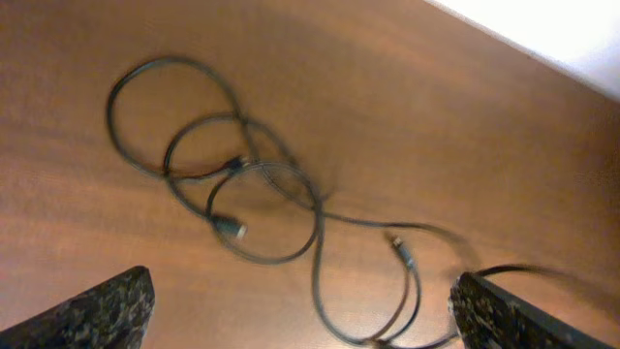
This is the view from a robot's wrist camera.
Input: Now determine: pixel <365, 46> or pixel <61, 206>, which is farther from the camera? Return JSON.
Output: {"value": "pixel <365, 46>"}
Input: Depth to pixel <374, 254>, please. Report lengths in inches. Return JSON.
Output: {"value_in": 17.2}
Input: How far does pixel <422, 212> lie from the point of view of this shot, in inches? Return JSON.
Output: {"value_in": 18.8}
